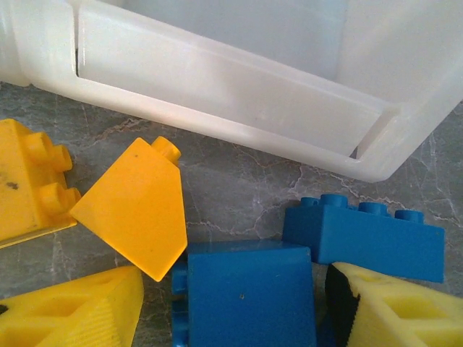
Does moving the orange sloped lego at 137,209 a short way to the right in the image take it farther from the blue lego at 246,296?
A) yes B) no
Answer:
B) no
With x set to the orange sloped lego at 137,209's center column, would img[:, x:] contain the blue lego at 246,296's center?
A) no B) yes
Answer:
B) yes
